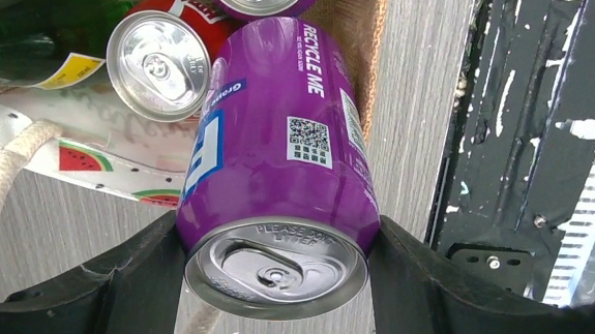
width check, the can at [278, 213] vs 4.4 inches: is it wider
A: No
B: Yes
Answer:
A: No
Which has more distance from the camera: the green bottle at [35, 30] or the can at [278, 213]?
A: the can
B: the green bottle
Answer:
B: the green bottle
